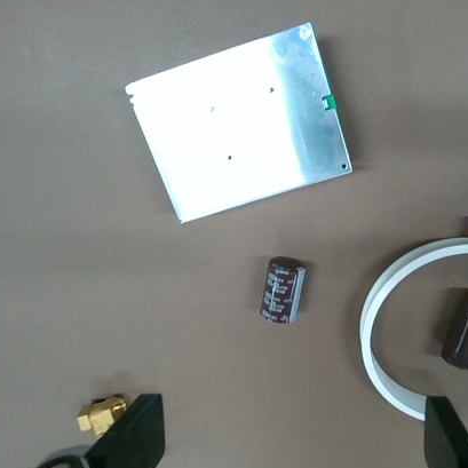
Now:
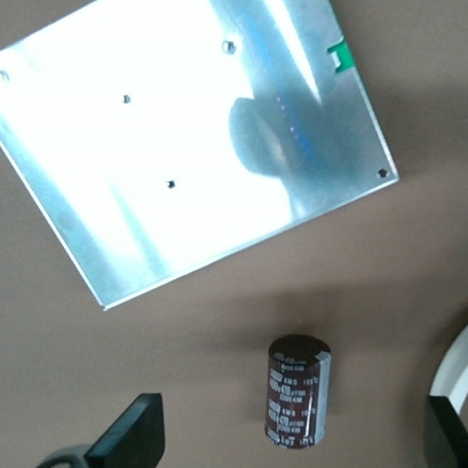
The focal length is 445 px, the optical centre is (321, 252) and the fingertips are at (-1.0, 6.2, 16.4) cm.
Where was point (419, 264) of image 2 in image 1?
[363, 224]
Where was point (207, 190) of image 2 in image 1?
[248, 163]
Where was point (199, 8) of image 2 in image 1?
[258, 69]
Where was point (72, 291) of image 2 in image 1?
[164, 211]
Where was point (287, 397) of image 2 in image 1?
[276, 290]
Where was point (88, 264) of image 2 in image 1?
[176, 198]
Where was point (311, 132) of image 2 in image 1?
[308, 140]
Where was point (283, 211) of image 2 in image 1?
[287, 180]
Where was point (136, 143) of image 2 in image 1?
[213, 133]
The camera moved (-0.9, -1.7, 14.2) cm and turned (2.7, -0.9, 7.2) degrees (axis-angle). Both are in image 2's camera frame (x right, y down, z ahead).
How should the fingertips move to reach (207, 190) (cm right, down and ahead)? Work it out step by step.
Match in image 1: (248, 163)
Lens distortion: small
Without the rotation = (248, 163) rotated by (-2.7, 0.9, -7.2) degrees = (247, 194)
Disparity in x = 247 - 207 = 40 px
Pixels from centre = 247 - 321 = -74 px
Depth = (focal length × move right - pixels from centre × move ahead) / disparity = (445 × (-0.9) - (-74) × 14.2) / 40 = (-400.5 - (-1050.8)) / 40 = 650.3 / 40 = 16.3 cm
Right of the camera = (x - centre x) × depth / focal length = (207 - 321) × 16.3 / 445 = -4.2 cm
Down from the camera = (y - centre y) × depth / focal length = (190 - 252) × 16.3 / 445 = -2.3 cm
Offset = (right, down, depth) - fingertips = (-4.2, -2.3, 16.3) - (-1.0, 6.2, 16.4) = (-3.2, -8.5, -0.1) cm
Between the fingers? no
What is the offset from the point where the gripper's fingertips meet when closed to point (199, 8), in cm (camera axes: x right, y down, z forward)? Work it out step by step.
Match in image 1: (258, 69)
Lens distortion: small
Without the rotation = (258, 69) rotated by (-2.7, 0.9, -7.2) degrees = (245, 102)
Disparity in y = 102 - 8 = 94 px
Pixels from centre = 102 - 252 = -150 px
Depth = (focal length × move down - pixels from centre × move ahead) / disparity = (445 × (-1.7) - (-150) × 14.2) / 94 = (-756.5 - (-2130)) / 94 = 1373.5 / 94 = 14.6 cm
Right of the camera = (x - centre x) × depth / focal length = (199 - 321) × 14.6 / 445 = -4.0 cm
Down from the camera = (y - centre y) × depth / focal length = (8 - 252) × 14.6 / 445 = -8.0 cm
Offset = (right, down, depth) - fingertips = (-4.0, -8.0, 14.6) - (-1.0, 6.2, 16.4) = (-3.0, -14.2, -1.8) cm
Between the fingers? no
